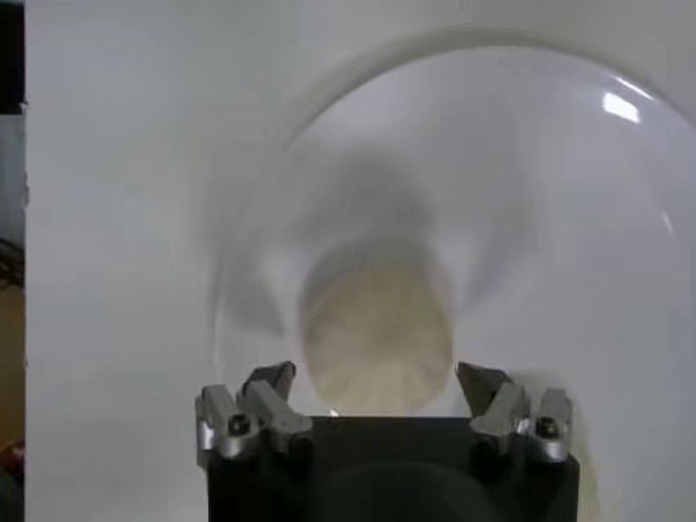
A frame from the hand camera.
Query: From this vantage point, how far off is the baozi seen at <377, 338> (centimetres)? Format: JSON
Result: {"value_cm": 24.7}
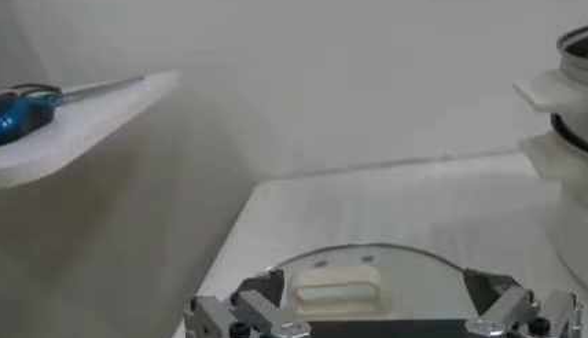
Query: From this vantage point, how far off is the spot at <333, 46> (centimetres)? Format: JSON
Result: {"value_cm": 67.3}
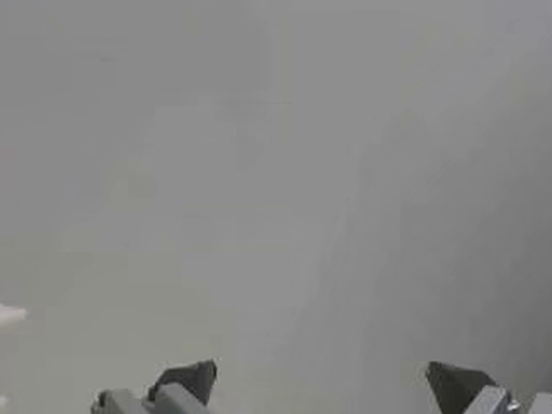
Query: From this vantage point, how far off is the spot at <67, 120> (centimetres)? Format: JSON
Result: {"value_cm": 68.0}
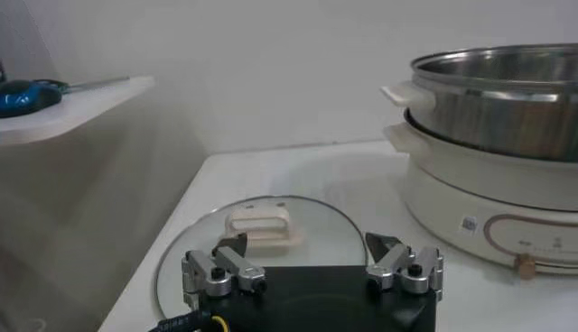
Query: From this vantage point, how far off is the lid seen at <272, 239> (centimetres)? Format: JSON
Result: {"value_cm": 38.9}
